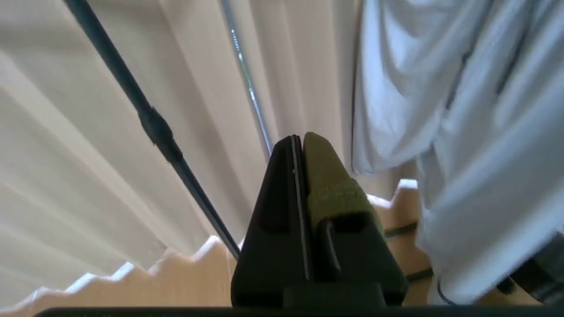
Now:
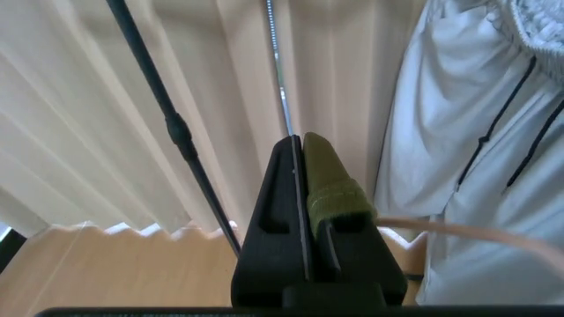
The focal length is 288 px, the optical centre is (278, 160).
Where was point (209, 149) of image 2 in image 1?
hidden
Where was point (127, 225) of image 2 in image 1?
[93, 275]
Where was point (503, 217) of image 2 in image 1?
[501, 122]
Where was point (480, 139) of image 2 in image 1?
[464, 56]
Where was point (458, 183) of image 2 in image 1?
[446, 108]
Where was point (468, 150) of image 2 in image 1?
[448, 76]
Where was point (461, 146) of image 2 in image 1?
[439, 75]
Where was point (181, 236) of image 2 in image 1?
[159, 269]
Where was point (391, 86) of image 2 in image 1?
[351, 43]
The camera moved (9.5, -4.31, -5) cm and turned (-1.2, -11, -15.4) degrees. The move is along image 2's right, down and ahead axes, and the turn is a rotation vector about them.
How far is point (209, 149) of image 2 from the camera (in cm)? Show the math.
Same point in image 1: hidden, so can't triangulate
Depth ≈ 86.6 cm
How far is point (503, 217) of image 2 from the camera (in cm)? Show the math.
Same point in image 1: (501, 122)
Lens distortion: small
With the camera's turn undone = (501, 122) rotated by (1.2, 11, 15.4) degrees = (610, 189)
Parallax in x = 610 - 503 = 107 px
Pixels from centre = 610 - 278 = 332 px
Depth = (focal length * move right - pixels from centre * move ahead) / parallax = (288 * 9.5 - 332 * (-5)) / 107 = (2736 - (-1660)) / 107 = 4396 / 107 = 41.1 cm
